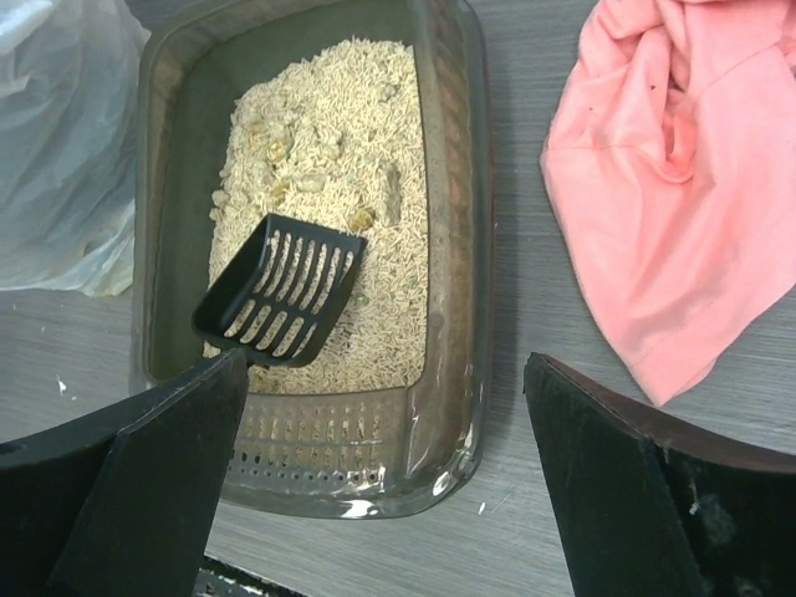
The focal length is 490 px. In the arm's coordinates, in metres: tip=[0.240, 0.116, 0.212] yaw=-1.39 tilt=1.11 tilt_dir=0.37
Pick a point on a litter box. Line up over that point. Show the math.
Litter box: at (391, 450)
Where the gripper would land: (469, 379)
Error right in the picture ~ -0.044 m
Error up in the picture ~ -0.038 m
Picture right, in the arm's axes = (cos(yaw), sin(yaw)) = (cos(-1.39), sin(-1.39)) = (0.180, -0.984)
Picture up, in the arm's axes = (-sin(yaw), cos(yaw)) = (0.984, 0.180)
Move = error right * picture right + error up * picture up = -0.044 * (0.180, -0.984) + (-0.038) * (0.984, 0.180) = (-0.045, 0.036) m
New position = tip + move = (0.240, 0.116) + (-0.045, 0.036) = (0.195, 0.152) m
Length of the move = sqrt((-0.045)**2 + 0.036**2) = 0.058 m
Lined up to begin with (within 0.02 m)? 0.058 >= 0.02, so no
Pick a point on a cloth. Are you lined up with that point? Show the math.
Cloth: at (669, 154)
Where the gripper would land: (469, 379)
Error right in the picture ~ 0.118 m
Error up in the picture ~ 0.138 m
Picture right, in the arm's axes = (cos(yaw), sin(yaw)) = (cos(-1.39), sin(-1.39)) = (0.180, -0.984)
Picture up, in the arm's axes = (-sin(yaw), cos(yaw)) = (0.984, 0.180)
Move = error right * picture right + error up * picture up = 0.118 * (0.180, -0.984) + 0.138 * (0.984, 0.180) = (0.157, -0.091) m
New position = tip + move = (0.240, 0.116) + (0.157, -0.091) = (0.397, 0.025) m
Length of the move = sqrt(0.157**2 + (-0.091)**2) = 0.181 m
Lined up (within 0.02 m)? 0.181 >= 0.02, so no
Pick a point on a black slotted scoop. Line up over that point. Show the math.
Black slotted scoop: at (277, 301)
Where the gripper would land: (469, 379)
Error right in the picture ~ -0.157 m
Error up in the picture ~ 0.064 m
Picture right, in the arm's axes = (cos(yaw), sin(yaw)) = (cos(-1.39), sin(-1.39)) = (0.180, -0.984)
Picture up, in the arm's axes = (-sin(yaw), cos(yaw)) = (0.984, 0.180)
Move = error right * picture right + error up * picture up = -0.157 * (0.180, -0.984) + 0.064 * (0.984, 0.180) = (0.035, 0.166) m
New position = tip + move = (0.240, 0.116) + (0.035, 0.166) = (0.275, 0.282) m
Length of the move = sqrt(0.035**2 + 0.166**2) = 0.170 m
Lined up to begin with (within 0.02 m)? 0.170 >= 0.02, so no
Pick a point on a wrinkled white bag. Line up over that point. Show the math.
Wrinkled white bag: at (70, 52)
Where the gripper would land: (469, 379)
Error right in the picture ~ -0.231 m
Error up in the picture ~ 0.206 m
Picture right, in the arm's axes = (cos(yaw), sin(yaw)) = (cos(-1.39), sin(-1.39)) = (0.180, -0.984)
Picture up, in the arm's axes = (-sin(yaw), cos(yaw)) = (0.984, 0.180)
Move = error right * picture right + error up * picture up = -0.231 * (0.180, -0.984) + 0.206 * (0.984, 0.180) = (0.161, 0.264) m
New position = tip + move = (0.240, 0.116) + (0.161, 0.264) = (0.401, 0.380) m
Length of the move = sqrt(0.161**2 + 0.264**2) = 0.309 m
Lined up to begin with (within 0.02 m)? 0.309 >= 0.02, so no
